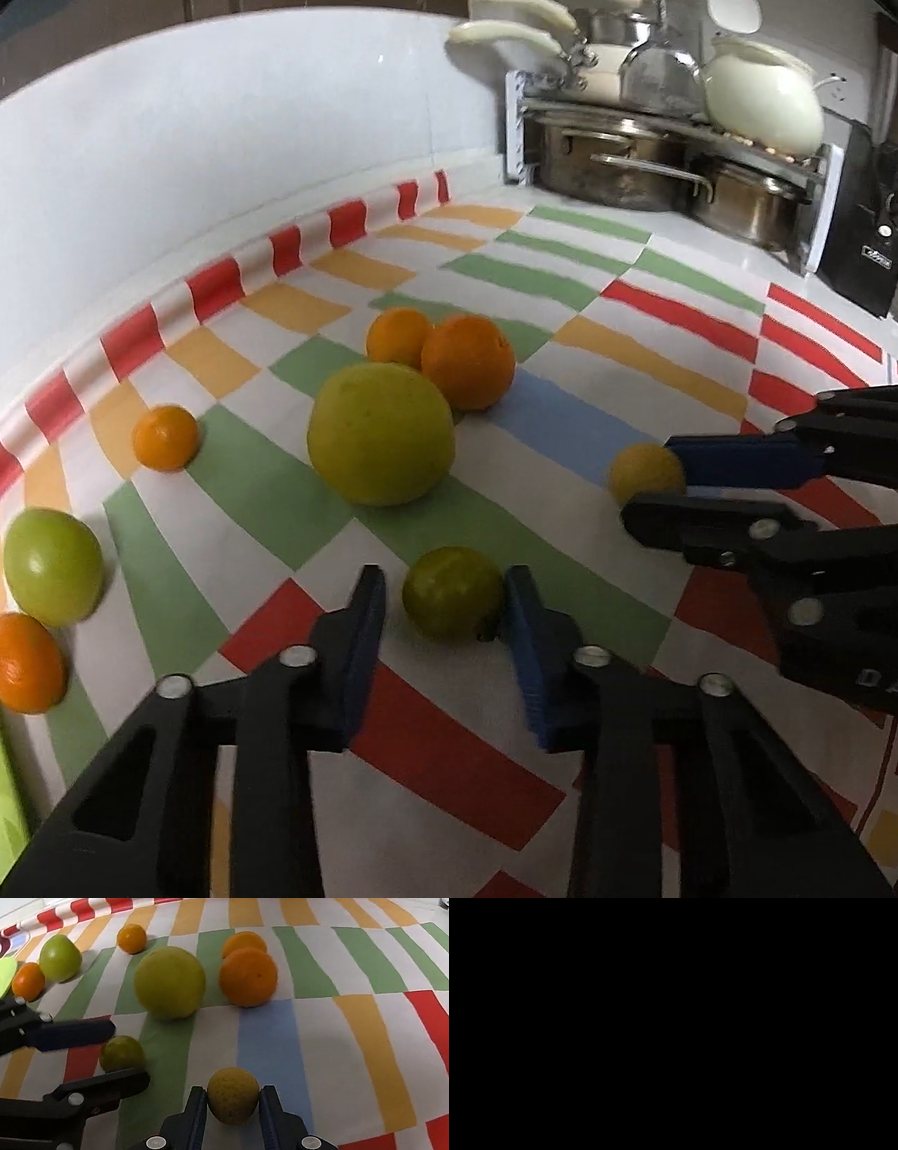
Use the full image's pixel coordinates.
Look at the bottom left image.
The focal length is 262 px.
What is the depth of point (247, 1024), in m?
0.177
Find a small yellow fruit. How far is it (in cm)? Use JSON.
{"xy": [233, 1095], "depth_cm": 11.3}
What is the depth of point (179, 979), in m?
0.158
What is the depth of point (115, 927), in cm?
30.7
